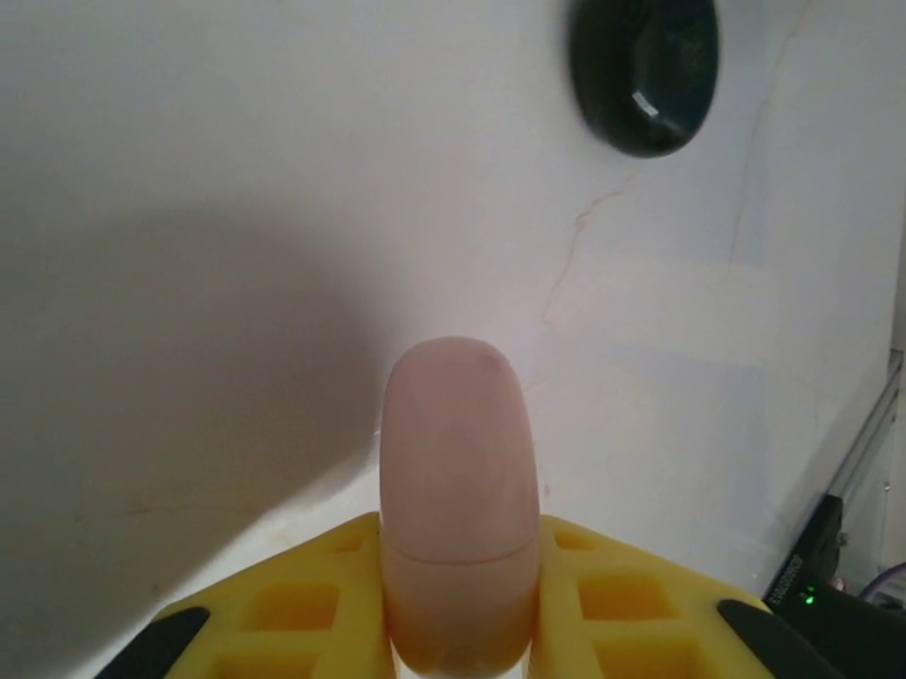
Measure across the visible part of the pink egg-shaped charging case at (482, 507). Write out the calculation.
Actual size ≈ 2.0 cm
Edges: (380, 507), (538, 507)
Size in the image = 538 − 380 = 158 px
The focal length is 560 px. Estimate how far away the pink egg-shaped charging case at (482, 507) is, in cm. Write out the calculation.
Distance = focal length × actual size ÷ size in the image = 560 × 2.0 ÷ 158 = 7.1 cm
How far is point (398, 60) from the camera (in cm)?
10.4
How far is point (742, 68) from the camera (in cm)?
20.2
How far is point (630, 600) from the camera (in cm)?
6.8
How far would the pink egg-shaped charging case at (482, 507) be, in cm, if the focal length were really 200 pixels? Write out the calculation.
Distance = focal length × actual size ÷ size in the image = 200 × 2.0 ÷ 158 = 2.5 cm
